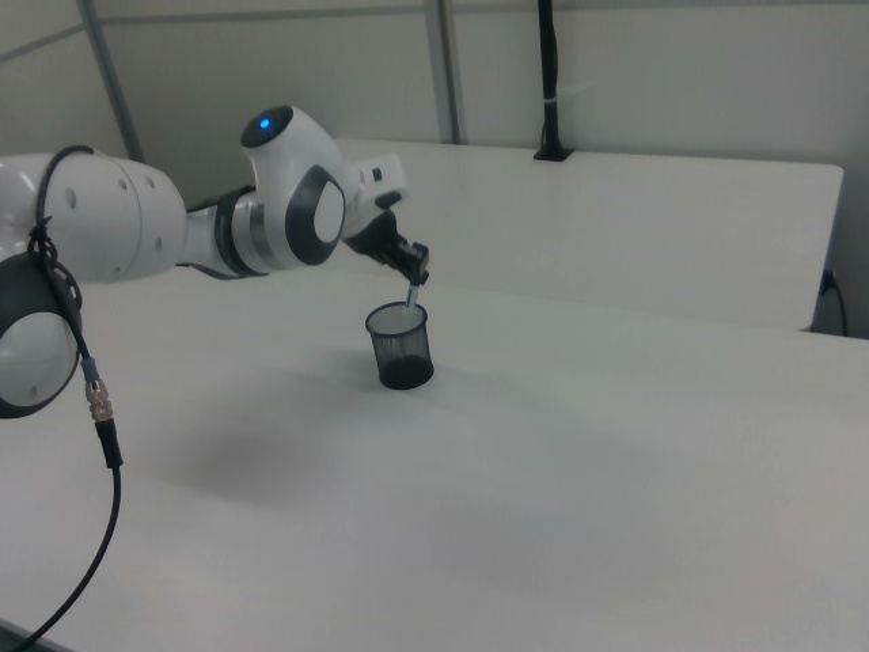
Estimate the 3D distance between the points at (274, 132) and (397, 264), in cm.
28.4
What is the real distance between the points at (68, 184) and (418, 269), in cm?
54.1
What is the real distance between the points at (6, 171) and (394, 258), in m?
0.56
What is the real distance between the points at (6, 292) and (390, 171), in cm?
53.6
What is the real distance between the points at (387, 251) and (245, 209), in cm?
24.1
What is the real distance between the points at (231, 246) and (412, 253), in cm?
25.7
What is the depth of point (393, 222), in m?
1.07
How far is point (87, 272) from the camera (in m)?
0.67
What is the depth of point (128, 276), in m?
0.71
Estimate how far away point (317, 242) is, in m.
0.91
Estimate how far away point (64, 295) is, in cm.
60.0
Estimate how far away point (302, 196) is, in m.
0.90
